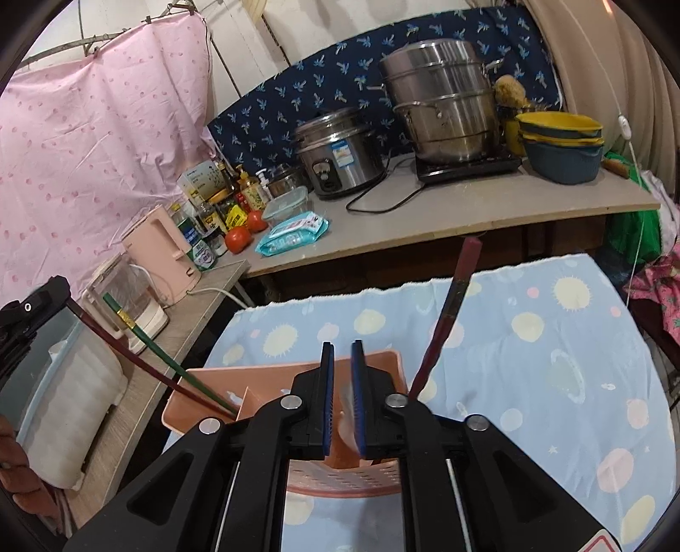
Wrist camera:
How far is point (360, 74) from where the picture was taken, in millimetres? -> 713 mm
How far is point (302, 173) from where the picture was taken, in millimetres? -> 952 mm
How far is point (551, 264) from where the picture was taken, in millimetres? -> 309 mm
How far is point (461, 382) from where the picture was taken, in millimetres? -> 248 mm
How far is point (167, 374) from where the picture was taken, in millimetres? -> 389 mm
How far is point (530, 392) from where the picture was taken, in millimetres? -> 201 mm
